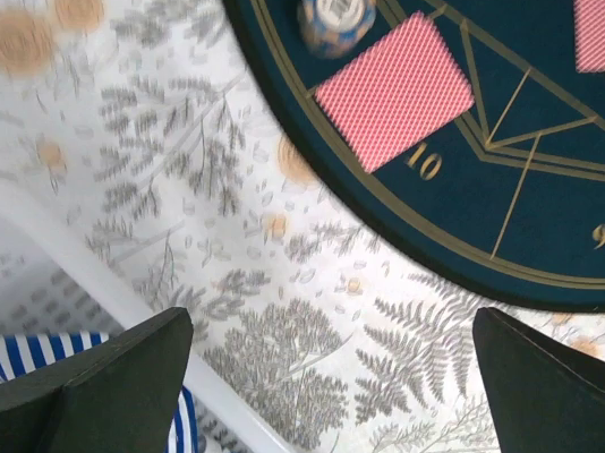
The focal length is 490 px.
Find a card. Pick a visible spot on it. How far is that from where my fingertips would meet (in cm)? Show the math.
Where the fingertips would meet: pixel (335, 312), depth ≈ 14.9 cm
Card: pixel (398, 93), depth ≈ 32.1 cm
Forward = object depth - fingertip depth = 32.1 - 14.9 = 17.2 cm
Right of the fingertips ≈ 3.9 cm
Down from the fingertips ≈ -12.3 cm
Distance = sqrt(forward^2 + right^2 + down^2) = sqrt(17.2^2 + 3.9^2 + (-12.3)^2) = 21.5 cm
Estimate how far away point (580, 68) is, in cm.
34.2
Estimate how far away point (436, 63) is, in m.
0.323
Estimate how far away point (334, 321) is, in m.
0.334
